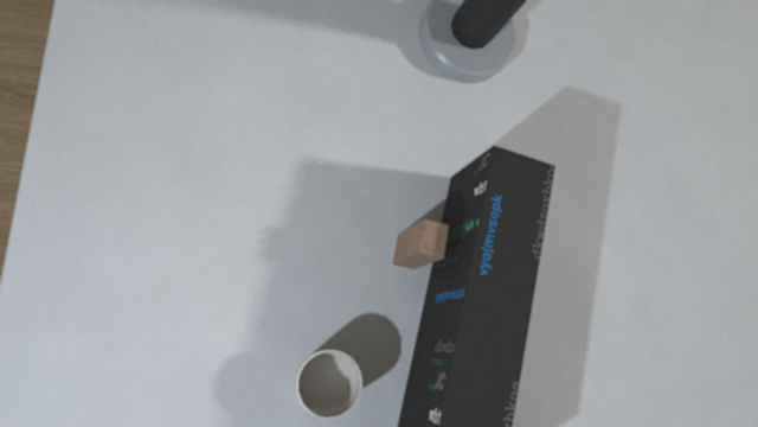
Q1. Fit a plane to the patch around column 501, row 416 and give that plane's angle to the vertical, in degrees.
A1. ~90°

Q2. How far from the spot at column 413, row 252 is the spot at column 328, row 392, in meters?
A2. ~0.127m

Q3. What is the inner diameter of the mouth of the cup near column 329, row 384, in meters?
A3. ~0.045m

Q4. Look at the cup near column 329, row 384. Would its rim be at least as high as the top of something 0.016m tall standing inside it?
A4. Yes

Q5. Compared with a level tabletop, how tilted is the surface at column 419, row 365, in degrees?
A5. ~90°

